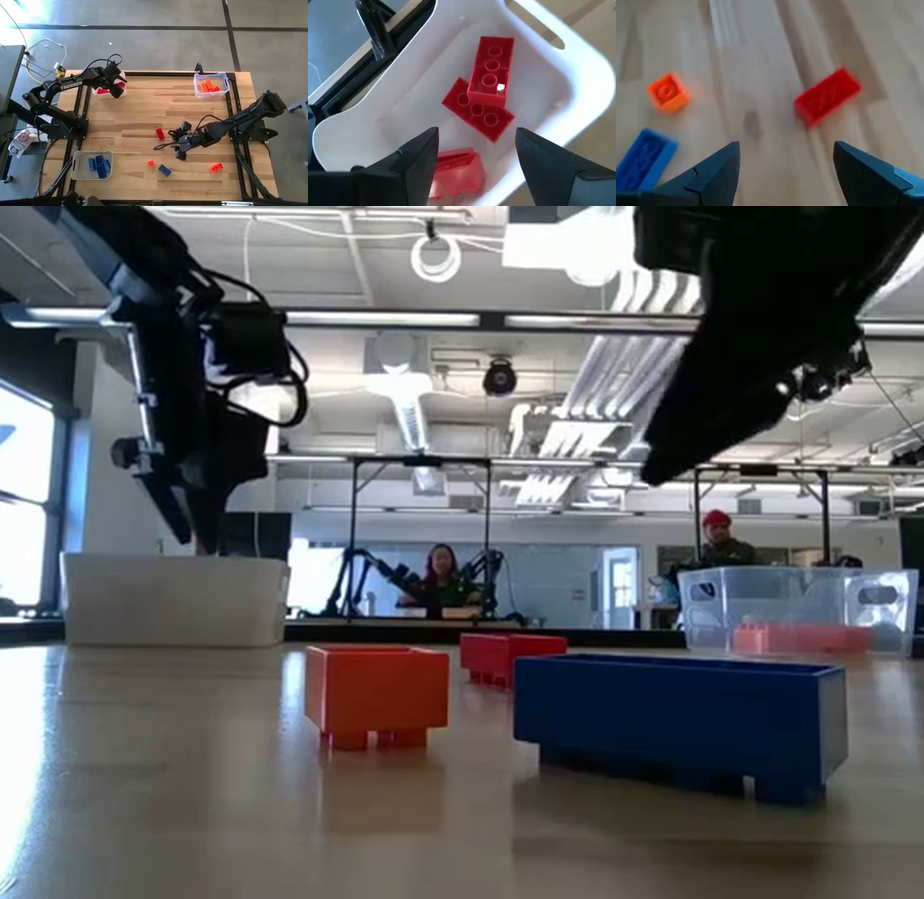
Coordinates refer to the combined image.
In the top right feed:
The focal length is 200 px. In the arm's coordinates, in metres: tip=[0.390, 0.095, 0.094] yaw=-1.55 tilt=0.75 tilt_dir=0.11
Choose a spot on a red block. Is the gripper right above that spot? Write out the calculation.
Red block: pixel (827, 95)
Spot straight below the gripper: (789, 171)
Gap right in the picture ≈ 0.040 m
Gap up in the picture ≈ 0.071 m
Picture right, in the arm's axes = (cos(yaw), sin(yaw)) = (cos(-1.55), sin(-1.55)) = (0.021, -1.000)
Picture up, in the arm's axes = (-sin(yaw), cos(yaw)) = (1.000, 0.021)
Move = gap right * picture right + gap up * picture up = 0.040 * (0.021, -1.000) + 0.071 * (1.000, 0.021) = (0.072, -0.039) m
Goal = tip + move = (0.390, 0.095) + (0.072, -0.039) = (0.462, 0.056) m
Length of the move = sqrt(0.072^2 + (-0.039)^2) = 0.082 m
Lined up (within 0.02 m)? 0.082 >= 0.02, so no
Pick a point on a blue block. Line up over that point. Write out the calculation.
Blue block: pixel (641, 160)
Spot straight below the gripper: (789, 171)
Gap right in the picture ≈ -0.139 m
Gap up in the picture ≈ 0.007 m
Picture right, in the arm's axes = (cos(yaw), sin(yaw)) = (cos(-1.55), sin(-1.55)) = (0.021, -1.000)
Picture up, in the arm's axes = (-sin(yaw), cos(yaw)) = (1.000, 0.021)
Move = gap right * picture right + gap up * picture up = -0.139 * (0.021, -1.000) + 0.007 * (1.000, 0.021) = (0.004, 0.139) m
Goal = tip + move = (0.390, 0.095) + (0.004, 0.139) = (0.394, 0.234) m
Length of the move = sqrt(0.004^2 + 0.139^2) = 0.139 m
Lined up before moving (within 0.02 m)? 0.139 >= 0.02, so no
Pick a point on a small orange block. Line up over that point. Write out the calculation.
Small orange block: pixel (667, 93)
Spot straight below the gripper: (789, 171)
Gap right in the picture ≈ -0.127 m
Gap up in the picture ≈ 0.079 m
Picture right, in the arm's axes = (cos(yaw), sin(yaw)) = (cos(-1.55), sin(-1.55)) = (0.021, -1.000)
Picture up, in the arm's axes = (-sin(yaw), cos(yaw)) = (1.000, 0.021)
Move = gap right * picture right + gap up * picture up = -0.127 * (0.021, -1.000) + 0.079 * (1.000, 0.021) = (0.076, 0.129) m
Goal = tip + move = (0.390, 0.095) + (0.076, 0.129) = (0.466, 0.224) m
Length of the move = sqrt(0.076^2 + 0.129^2) = 0.150 m
Lined up before moving (within 0.02 m)? 0.150 >= 0.02, so no
